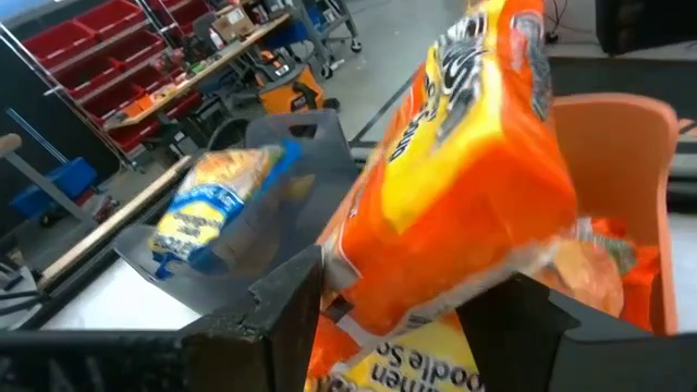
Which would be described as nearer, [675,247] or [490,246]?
[490,246]

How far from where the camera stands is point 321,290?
9.9 centimetres

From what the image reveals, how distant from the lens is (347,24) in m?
3.603

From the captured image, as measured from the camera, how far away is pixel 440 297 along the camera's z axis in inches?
3.04

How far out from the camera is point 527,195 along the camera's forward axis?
61 mm

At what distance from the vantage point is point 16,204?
9.244ft

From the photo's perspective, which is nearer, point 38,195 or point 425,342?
point 425,342

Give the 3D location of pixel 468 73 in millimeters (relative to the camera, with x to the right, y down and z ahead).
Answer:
(25, -27, 75)

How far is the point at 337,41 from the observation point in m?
3.796

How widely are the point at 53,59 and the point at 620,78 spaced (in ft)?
13.816

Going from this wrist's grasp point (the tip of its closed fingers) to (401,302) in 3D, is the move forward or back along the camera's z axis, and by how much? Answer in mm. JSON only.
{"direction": "back", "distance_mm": 27}

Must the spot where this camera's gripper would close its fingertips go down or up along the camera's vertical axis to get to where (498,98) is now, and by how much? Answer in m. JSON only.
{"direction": "up", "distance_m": 0.037}

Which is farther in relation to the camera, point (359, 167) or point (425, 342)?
point (359, 167)

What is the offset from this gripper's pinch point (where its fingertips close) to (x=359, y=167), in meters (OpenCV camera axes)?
(-0.002, -0.047, 0.215)

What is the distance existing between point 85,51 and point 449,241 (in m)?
4.206

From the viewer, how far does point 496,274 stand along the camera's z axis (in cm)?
6.9

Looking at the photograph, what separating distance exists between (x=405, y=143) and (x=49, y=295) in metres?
0.520

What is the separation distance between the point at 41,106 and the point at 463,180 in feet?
13.873

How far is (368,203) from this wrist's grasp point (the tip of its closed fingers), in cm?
3.1

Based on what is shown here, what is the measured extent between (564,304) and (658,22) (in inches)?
88.19

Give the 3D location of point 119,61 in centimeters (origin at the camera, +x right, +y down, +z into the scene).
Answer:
(-223.7, -131.9, 336.3)

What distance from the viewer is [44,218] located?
2575 millimetres

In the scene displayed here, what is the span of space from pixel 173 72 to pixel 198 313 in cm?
301.5

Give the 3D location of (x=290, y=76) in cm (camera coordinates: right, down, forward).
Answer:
(-42.7, -85.9, 248.7)

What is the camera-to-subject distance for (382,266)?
0.261ft

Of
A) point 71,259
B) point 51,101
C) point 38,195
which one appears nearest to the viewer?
point 71,259

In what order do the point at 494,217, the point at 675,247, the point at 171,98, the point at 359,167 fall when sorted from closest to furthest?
the point at 494,217
the point at 675,247
the point at 359,167
the point at 171,98
